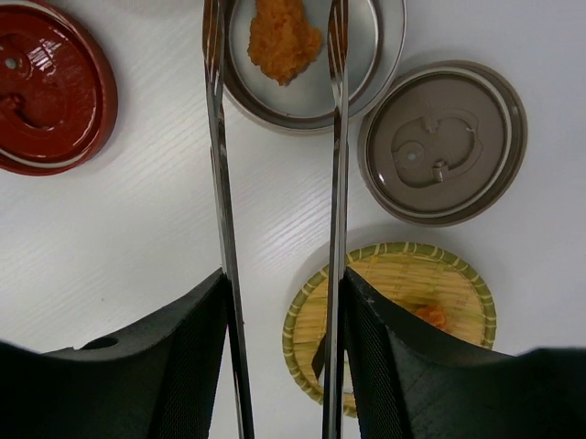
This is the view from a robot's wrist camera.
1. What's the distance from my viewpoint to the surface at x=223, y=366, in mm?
332
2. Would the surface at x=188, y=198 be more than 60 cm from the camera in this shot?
nope
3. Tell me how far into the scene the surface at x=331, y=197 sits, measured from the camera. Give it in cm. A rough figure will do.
28
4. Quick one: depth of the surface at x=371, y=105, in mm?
238
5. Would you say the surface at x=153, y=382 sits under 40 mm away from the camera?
nope
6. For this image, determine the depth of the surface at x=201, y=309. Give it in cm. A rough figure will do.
10
